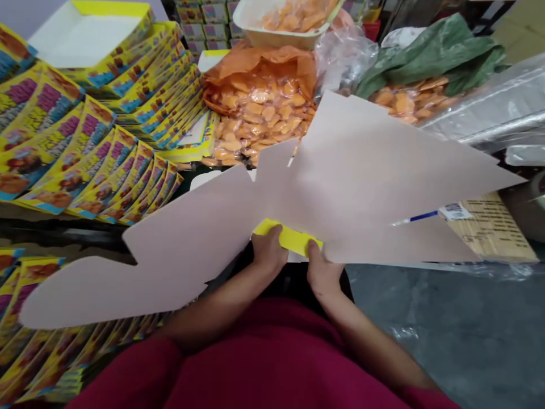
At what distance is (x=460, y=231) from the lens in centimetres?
38.1

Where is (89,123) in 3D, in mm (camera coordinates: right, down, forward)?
(-248, -146, 237)

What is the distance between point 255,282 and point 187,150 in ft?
1.517

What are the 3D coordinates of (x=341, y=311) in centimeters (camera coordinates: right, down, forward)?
(10.7, 22.0, 28.6)

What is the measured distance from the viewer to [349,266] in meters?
1.014

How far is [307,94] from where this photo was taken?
1.462 feet

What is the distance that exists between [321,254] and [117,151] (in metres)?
0.409

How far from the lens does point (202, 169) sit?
1.718 feet

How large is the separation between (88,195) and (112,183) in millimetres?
41

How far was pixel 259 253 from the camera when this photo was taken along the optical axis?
31.6 cm

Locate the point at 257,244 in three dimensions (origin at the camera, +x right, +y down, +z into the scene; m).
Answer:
(-0.026, 0.094, 0.323)

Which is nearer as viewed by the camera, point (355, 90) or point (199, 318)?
point (199, 318)

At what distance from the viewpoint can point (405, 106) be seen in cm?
41.2

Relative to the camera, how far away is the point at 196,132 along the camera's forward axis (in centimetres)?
54.3

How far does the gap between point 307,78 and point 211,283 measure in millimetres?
603

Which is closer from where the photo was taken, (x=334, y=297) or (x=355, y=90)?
(x=334, y=297)

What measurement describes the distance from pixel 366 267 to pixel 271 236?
3.127 feet

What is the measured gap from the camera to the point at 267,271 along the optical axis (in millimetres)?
304

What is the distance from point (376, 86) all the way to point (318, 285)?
22.77 inches

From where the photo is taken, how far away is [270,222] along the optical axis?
35.1 cm
